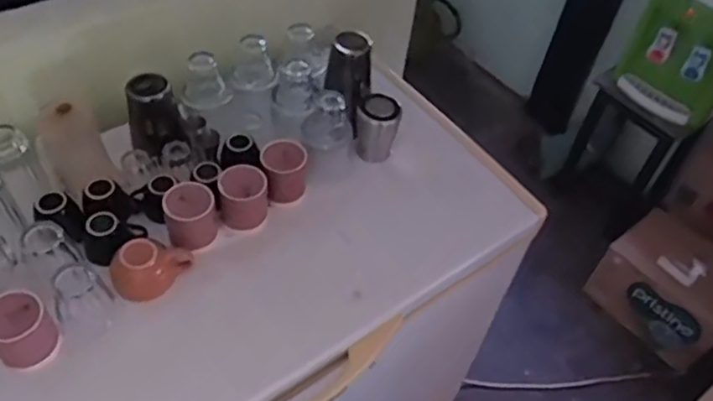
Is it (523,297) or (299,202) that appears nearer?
(299,202)

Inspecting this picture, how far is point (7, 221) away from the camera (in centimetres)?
81.8

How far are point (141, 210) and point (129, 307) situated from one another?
167 mm

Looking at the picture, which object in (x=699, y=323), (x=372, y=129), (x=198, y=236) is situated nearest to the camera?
(x=198, y=236)

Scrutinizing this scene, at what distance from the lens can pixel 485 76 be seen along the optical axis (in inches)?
107.47

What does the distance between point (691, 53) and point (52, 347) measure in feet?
5.453

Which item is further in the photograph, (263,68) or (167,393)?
(263,68)

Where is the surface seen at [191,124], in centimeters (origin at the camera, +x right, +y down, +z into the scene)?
(-25.6, -11.8, 97.5)

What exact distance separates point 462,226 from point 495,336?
31.12 inches

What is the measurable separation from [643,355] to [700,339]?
162 mm

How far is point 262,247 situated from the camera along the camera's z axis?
2.973ft

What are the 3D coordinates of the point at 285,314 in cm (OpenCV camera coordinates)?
(-10.0, 16.0, 88.4)

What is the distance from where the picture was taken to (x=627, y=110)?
1.802 metres

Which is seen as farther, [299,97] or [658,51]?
[658,51]

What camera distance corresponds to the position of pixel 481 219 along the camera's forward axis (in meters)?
1.045

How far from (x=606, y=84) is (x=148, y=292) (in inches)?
61.92

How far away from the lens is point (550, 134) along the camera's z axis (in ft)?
8.366

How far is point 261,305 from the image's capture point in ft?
2.898

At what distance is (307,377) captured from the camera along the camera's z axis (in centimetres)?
86.9

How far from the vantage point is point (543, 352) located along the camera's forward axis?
1746mm

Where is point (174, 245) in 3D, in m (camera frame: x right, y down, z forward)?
(-0.258, 0.064, 0.890)

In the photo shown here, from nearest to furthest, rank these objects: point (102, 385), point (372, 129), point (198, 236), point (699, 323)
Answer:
point (102, 385), point (198, 236), point (372, 129), point (699, 323)

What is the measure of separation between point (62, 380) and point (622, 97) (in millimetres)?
1653
